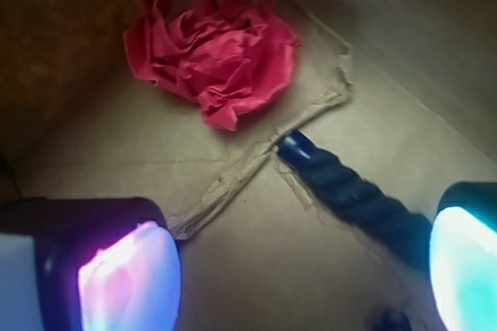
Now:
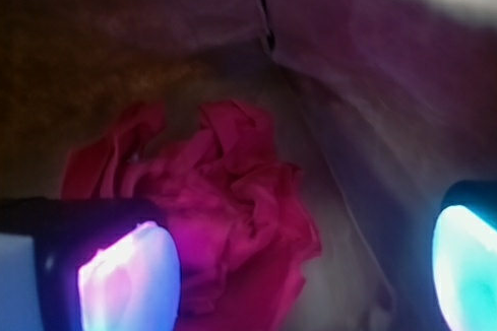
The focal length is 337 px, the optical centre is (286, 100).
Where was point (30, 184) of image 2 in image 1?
[93, 92]
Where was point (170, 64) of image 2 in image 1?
out of view
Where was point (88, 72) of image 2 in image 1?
out of view
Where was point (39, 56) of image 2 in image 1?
out of view
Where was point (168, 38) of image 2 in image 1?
out of view
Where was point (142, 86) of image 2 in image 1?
out of view
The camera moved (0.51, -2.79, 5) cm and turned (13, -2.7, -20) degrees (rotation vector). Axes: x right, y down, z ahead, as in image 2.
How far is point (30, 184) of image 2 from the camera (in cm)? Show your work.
In image 1: (93, 92)
Lens distortion: too large to triangulate
Depth by eye ≈ 11.0 cm
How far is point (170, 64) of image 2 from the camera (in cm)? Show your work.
In image 1: out of view, so can't triangulate
Depth by eye ≈ 11.6 cm
